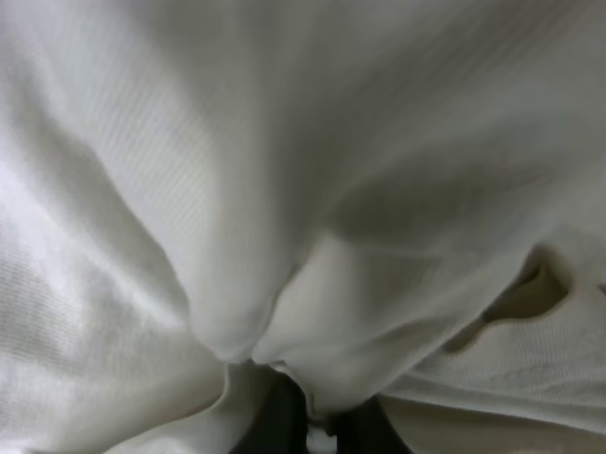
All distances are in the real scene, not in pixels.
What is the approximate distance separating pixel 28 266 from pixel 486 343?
90 millimetres

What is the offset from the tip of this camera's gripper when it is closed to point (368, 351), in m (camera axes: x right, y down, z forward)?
(0.008, -0.009, -0.013)

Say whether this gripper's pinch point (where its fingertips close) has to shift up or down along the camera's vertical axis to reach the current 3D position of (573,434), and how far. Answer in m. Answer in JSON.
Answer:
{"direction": "down", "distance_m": 0.018}

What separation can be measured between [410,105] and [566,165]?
0.03m

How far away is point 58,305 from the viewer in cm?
8.5

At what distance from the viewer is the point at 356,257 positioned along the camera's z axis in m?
0.07

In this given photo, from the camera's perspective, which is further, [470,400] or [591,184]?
[470,400]

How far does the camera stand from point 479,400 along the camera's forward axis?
0.295 ft

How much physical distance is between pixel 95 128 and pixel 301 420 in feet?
0.18

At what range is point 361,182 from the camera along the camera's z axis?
6.9 centimetres

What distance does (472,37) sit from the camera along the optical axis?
0.183 feet

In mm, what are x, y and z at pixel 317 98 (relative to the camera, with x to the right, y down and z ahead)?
(2, -19, 62)

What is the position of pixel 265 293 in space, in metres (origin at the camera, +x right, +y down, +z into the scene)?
(-0.007, 0.012, 0.078)

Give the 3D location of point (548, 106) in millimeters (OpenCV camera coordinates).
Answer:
(39, -19, 62)

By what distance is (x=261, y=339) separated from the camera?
0.09 meters

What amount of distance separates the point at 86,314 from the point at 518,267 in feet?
0.28

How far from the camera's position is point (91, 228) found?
2.96 inches

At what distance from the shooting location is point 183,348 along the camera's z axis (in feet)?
0.30

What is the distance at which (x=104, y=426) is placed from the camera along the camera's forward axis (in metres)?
0.10

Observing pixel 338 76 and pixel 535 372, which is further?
pixel 535 372

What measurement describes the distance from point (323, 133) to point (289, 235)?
0.062 feet

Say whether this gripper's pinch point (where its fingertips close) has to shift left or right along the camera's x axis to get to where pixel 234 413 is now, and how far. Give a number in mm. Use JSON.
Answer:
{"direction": "left", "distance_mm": 20}

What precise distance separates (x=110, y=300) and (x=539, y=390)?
9.4 centimetres

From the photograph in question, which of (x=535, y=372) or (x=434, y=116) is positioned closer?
(x=434, y=116)

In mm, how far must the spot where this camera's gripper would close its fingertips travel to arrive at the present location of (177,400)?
34
